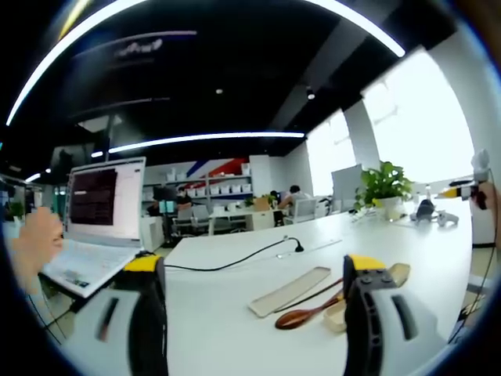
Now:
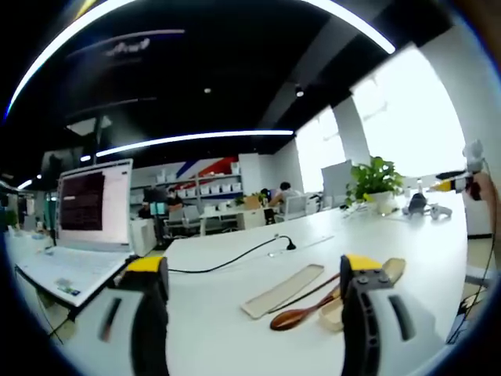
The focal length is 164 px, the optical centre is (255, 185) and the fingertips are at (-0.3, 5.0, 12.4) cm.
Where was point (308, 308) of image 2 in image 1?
[313, 308]
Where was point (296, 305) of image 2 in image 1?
[301, 306]
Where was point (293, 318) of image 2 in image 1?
[298, 318]
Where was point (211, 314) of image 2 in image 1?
[218, 311]
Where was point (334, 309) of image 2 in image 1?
[339, 310]
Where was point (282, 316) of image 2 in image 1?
[287, 316]
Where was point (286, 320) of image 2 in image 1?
[291, 320]
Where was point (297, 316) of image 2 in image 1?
[302, 316]
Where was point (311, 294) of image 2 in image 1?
[317, 295]
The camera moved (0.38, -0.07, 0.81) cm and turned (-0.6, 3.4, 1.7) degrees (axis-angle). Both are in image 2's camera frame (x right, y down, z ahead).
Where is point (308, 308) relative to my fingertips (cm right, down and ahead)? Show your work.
In image 1: (313, 308)
Lens distortion: too large to triangulate
Depth by eye ≈ 22.0 cm
Right of the camera ≈ 9.5 cm
Down from the camera ≈ 21.8 cm
From the fingertips = (right, down, depth) − fingertips = (9.5, 21.8, 22.0) − (-0.3, 5.0, 12.4) = (9.8, 16.8, 9.6) cm
Would the fingertips close on that exact spot? no
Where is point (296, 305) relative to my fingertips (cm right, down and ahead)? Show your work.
In image 1: (301, 306)
Lens distortion: too large to triangulate
Depth by eye ≈ 24.0 cm
Right of the camera ≈ 7.7 cm
Down from the camera ≈ 22.6 cm
From the fingertips = (right, down, depth) − fingertips = (7.7, 22.6, 24.0) − (-0.3, 5.0, 12.4) = (8.0, 17.6, 11.6) cm
Would the fingertips close on that exact spot? no
